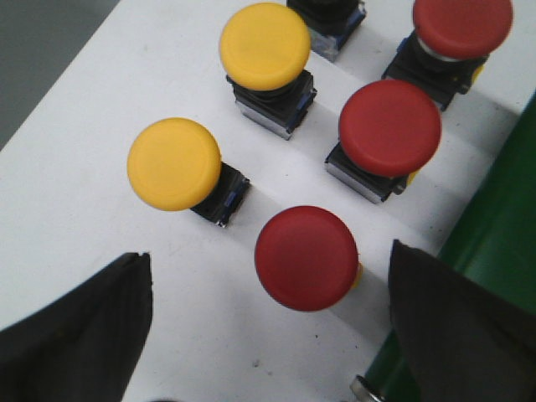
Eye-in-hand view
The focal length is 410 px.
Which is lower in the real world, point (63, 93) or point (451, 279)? Point (63, 93).
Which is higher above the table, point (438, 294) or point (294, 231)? Point (438, 294).
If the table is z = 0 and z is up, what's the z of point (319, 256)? 75 mm.
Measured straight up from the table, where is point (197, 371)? 0 mm.
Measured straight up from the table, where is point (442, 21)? 74 mm.
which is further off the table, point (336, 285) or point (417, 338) Point (417, 338).
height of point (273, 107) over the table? 38 mm.
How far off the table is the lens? 227 mm.
